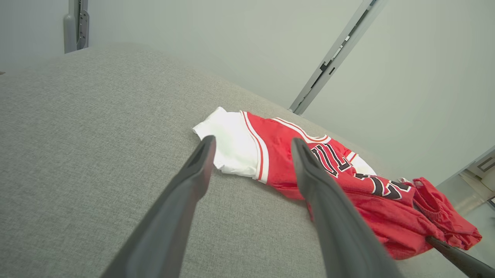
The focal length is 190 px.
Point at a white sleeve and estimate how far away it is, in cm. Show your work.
Location: (224, 124)
Edge pixels: (212, 113), (251, 177)
Apparent size = √((251 - 212)² + (177 - 113)²) = 75 px
Physical size ≈ 11.4 cm
Depth = focal length × physical size / apparent size = 190 × 11.4 / 75 = 28.9 cm
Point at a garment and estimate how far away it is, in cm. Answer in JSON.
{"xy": [253, 155], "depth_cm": 26.8}
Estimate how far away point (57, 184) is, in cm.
16.7
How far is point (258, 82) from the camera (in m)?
0.884
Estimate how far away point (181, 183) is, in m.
0.073
